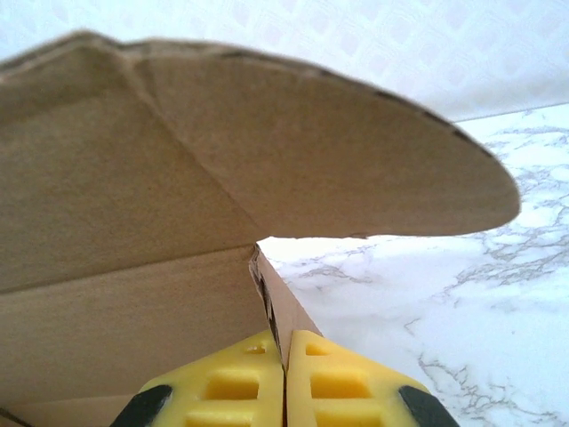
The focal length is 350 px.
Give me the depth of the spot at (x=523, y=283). Around 0.263 m.
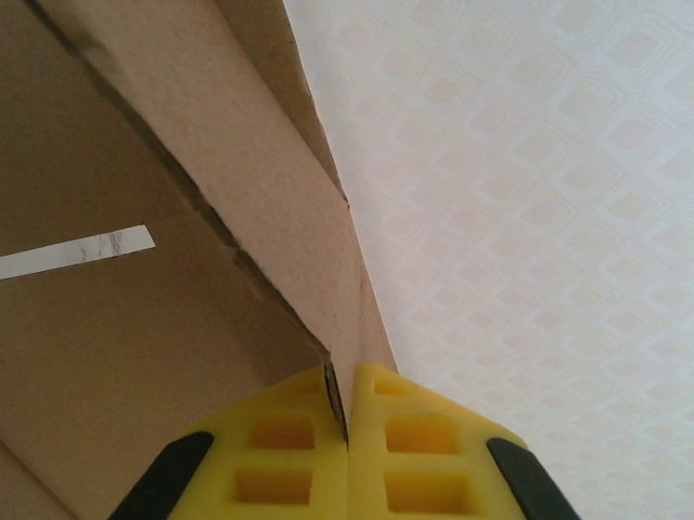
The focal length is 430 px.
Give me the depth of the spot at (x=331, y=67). Around 0.400 m.
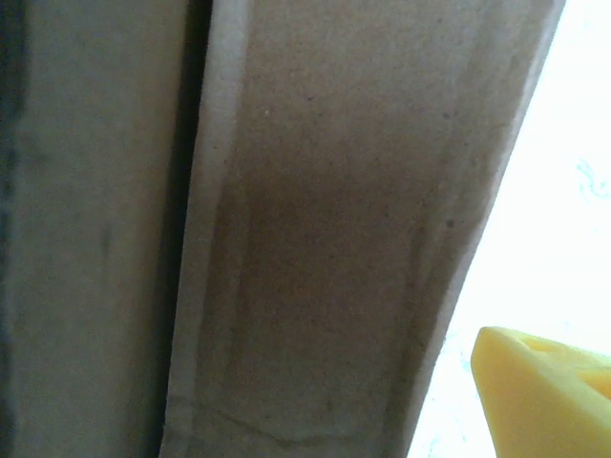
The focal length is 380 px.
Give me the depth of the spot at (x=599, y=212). Around 0.171 m.
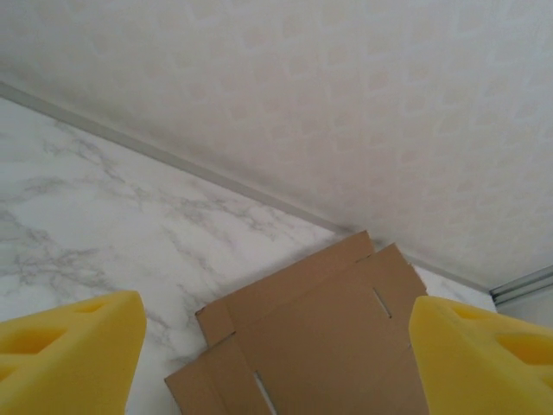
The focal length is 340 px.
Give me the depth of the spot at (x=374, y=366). Around 0.509 m.
